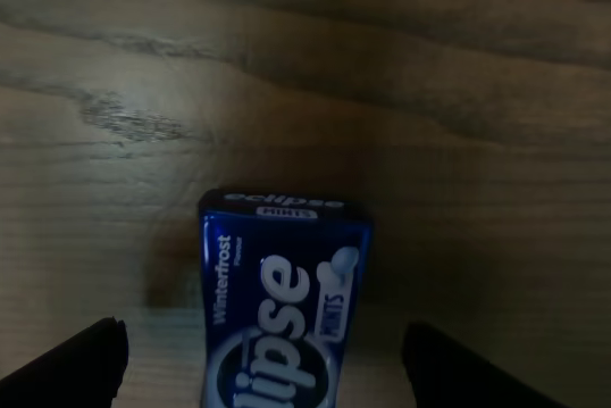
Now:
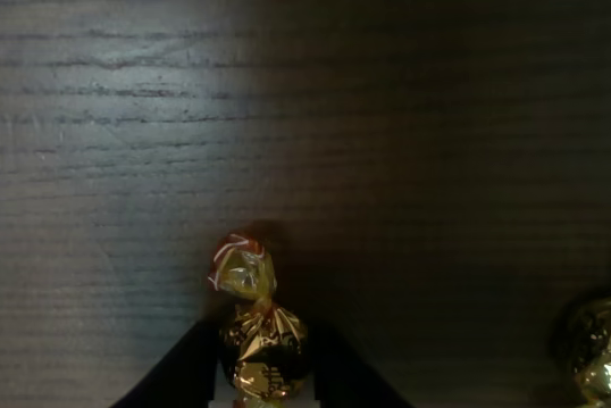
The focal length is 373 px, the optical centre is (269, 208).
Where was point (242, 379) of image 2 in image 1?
out of view
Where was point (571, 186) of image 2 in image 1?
out of view
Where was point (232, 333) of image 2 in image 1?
moved
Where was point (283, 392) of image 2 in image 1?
out of view
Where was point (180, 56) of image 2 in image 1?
out of view
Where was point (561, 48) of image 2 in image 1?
out of view
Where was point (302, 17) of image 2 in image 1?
out of view
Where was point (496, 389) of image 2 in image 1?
out of view
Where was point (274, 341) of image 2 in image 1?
out of view
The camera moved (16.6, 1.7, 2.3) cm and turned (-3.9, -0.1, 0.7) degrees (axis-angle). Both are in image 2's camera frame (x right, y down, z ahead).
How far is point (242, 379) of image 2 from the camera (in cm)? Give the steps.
In image 1: out of view, so can't triangulate
Depth by eye ≈ 8.0 cm
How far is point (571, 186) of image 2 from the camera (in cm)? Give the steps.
In image 1: out of view, so can't triangulate
Depth by eye ≈ 8.1 cm
